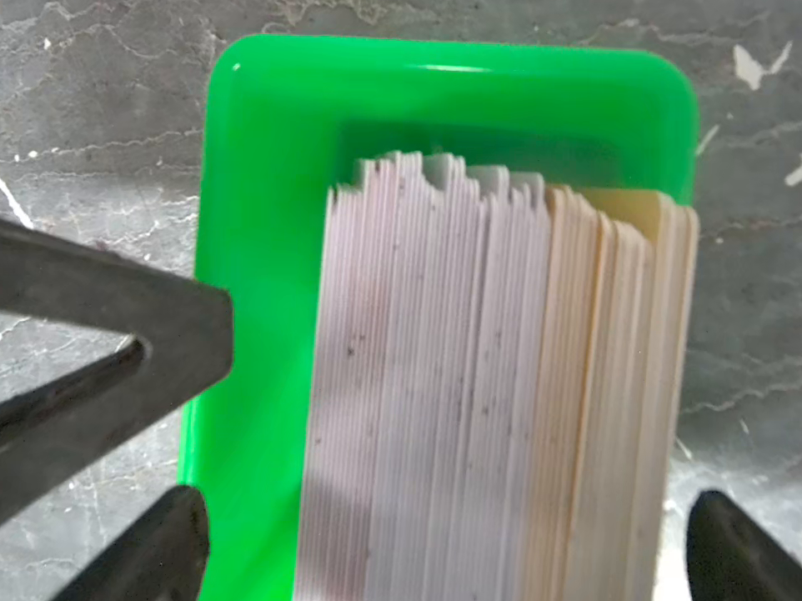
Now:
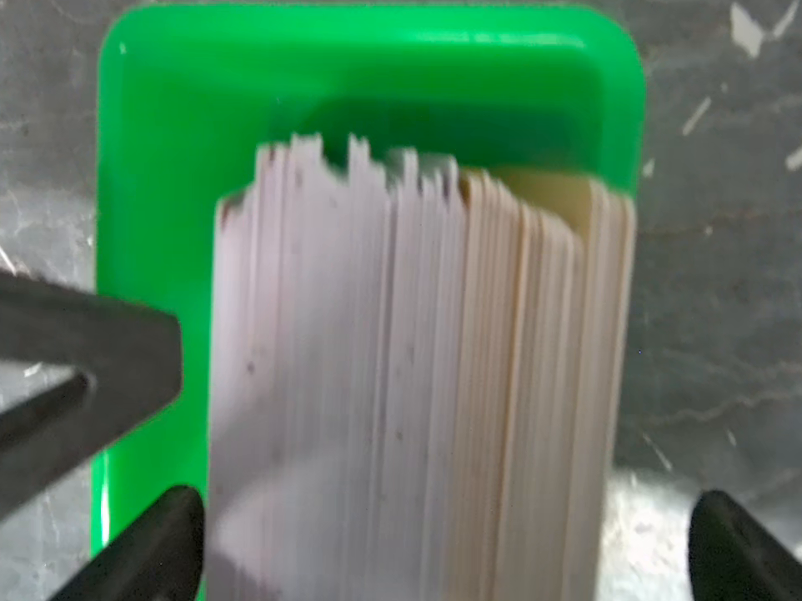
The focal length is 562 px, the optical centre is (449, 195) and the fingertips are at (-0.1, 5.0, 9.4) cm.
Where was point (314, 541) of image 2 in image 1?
[405, 501]
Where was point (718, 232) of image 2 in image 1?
[727, 241]
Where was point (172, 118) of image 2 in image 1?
[268, 135]
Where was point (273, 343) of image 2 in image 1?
[373, 328]
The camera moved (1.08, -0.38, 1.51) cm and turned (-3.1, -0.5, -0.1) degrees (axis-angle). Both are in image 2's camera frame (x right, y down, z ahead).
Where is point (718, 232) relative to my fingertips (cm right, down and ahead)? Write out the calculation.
Match in image 1: (727, 241)
Lens distortion: small
Corrected for the turn = (727, 241) rotated by (3.1, 0.5, 0.1) degrees = (732, 211)
Shift in y = 211 - 232 = -21 px
Pixels from centre = 211 - 195 = 16 px
Depth = (focal length * move down - pixels from centre * move ahead) / shift = (562 * (-0.38) - 16 * 1.51) / (-21) = (-213.56 - 24.16) / (-21) = -237.72 / (-21) = 11.3 cm
Right of the camera = (x - centre x) * depth / focal length = (718 - 449) * 11.3 / 562 = 5.4 cm
Down from the camera = (y - centre y) * depth / focal length = (232 - 195) * 11.3 / 562 = 0.7 cm
Offset = (right, down, depth) - fingertips = (5.4, 0.7, 11.3) - (-0.1, 5.0, 9.4) = (5.5, -4.3, 1.9) cm
Between the fingers? no
